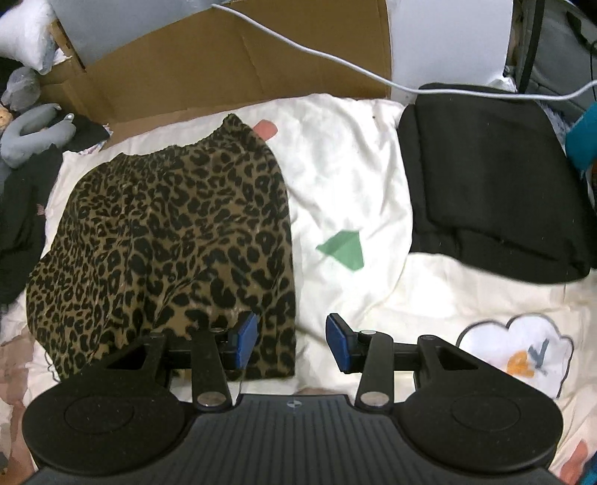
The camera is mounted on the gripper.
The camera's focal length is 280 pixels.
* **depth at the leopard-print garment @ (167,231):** 319 mm
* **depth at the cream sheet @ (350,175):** 324 mm
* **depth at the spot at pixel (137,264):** 273 mm
